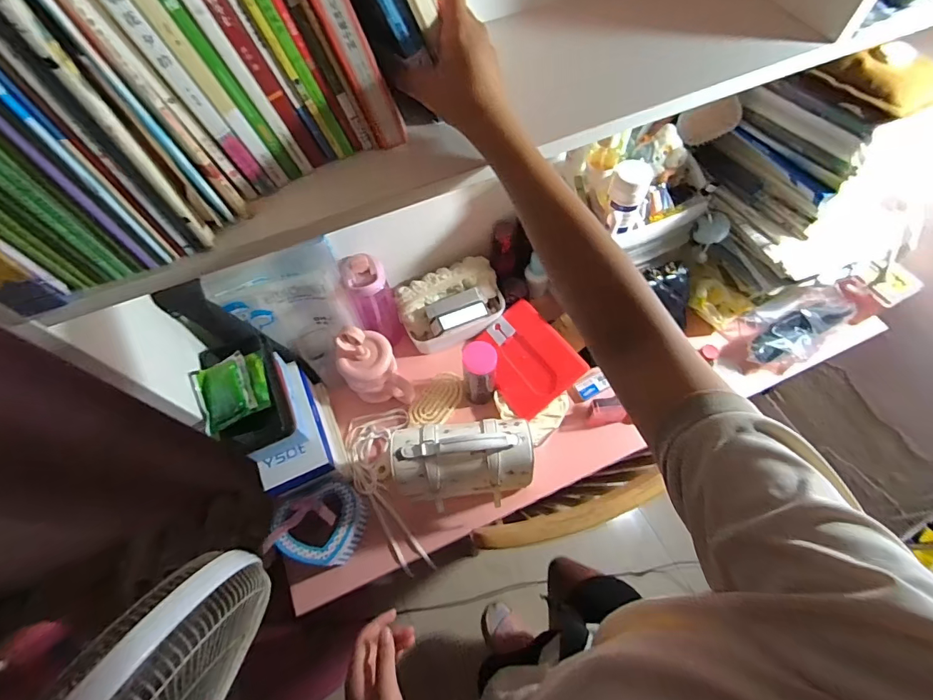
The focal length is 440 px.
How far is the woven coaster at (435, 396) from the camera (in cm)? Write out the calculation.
Endpoints: (453, 374), (414, 425)
Real size ≈ 11.8 cm
Size in the image = √((453 - 414)² + (425 - 374)²) = 64 px
Distance from the camera = focal length × real size / size in the image = 440 × 11.8 / 64 = 81.1 cm
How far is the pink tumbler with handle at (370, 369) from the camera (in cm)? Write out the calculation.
Endpoints: (349, 326), (386, 401)
Real size ≈ 14.1 cm
Size in the image = √((386 - 349)² + (401 - 326)²) = 84 px
Distance from the camera = focal length × real size / size in the image = 440 × 14.1 / 84 = 73.9 cm
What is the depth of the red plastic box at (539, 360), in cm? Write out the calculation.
Endpoints: (493, 324), (559, 396)
Real size ≈ 18.1 cm
Size in the image = √((559 - 493)² + (396 - 324)²) = 98 px
Distance from the camera = focal length × real size / size in the image = 440 × 18.1 / 98 = 81.3 cm
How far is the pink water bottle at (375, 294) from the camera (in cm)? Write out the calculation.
Endpoints: (354, 254), (392, 345)
Real size ≈ 17.3 cm
Size in the image = √((392 - 354)² + (345 - 254)²) = 99 px
Distance from the camera = focal length × real size / size in the image = 440 × 17.3 / 99 = 76.9 cm
